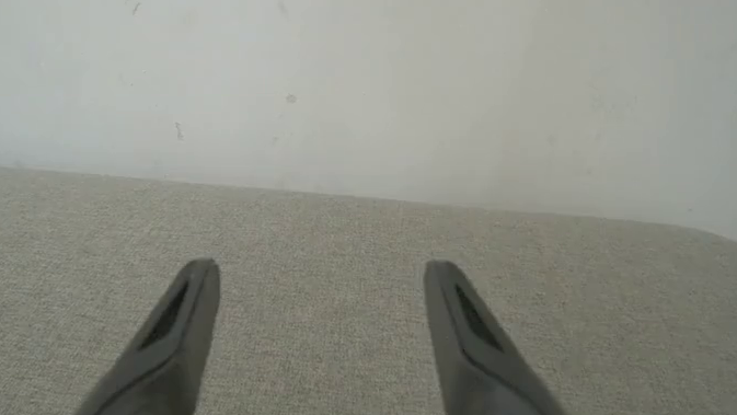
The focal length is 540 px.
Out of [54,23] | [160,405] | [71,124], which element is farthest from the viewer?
[71,124]

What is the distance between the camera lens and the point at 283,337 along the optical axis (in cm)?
30.2

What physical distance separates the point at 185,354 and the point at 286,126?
1.644 feet

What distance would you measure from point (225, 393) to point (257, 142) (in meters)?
0.36

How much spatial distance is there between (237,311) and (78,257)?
0.12m

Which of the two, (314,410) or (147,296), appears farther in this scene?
(147,296)

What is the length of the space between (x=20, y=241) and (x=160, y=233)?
9.3 centimetres

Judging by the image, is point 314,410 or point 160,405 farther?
point 314,410

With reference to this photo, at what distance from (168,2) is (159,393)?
1.666 ft

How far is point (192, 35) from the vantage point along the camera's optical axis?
520mm

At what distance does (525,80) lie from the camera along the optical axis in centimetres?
53.4

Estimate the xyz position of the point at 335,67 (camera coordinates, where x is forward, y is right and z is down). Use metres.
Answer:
(0.533, -0.034, -0.138)

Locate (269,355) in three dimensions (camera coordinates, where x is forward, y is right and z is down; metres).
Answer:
(0.289, -0.054, 0.080)

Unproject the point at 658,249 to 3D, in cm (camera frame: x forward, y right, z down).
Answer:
(44.7, 22.9, 3.3)

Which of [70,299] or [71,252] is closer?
[70,299]

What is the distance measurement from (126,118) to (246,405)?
421 millimetres

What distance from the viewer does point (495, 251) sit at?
0.41m

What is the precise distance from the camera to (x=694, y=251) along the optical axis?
454 mm

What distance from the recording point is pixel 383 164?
0.59 metres

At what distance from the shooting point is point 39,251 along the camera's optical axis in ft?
1.13

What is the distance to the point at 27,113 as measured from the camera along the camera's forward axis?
57.4cm

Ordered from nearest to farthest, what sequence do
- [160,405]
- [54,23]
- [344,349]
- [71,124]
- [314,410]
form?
[160,405]
[314,410]
[344,349]
[54,23]
[71,124]

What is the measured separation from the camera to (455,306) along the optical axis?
0.09 metres
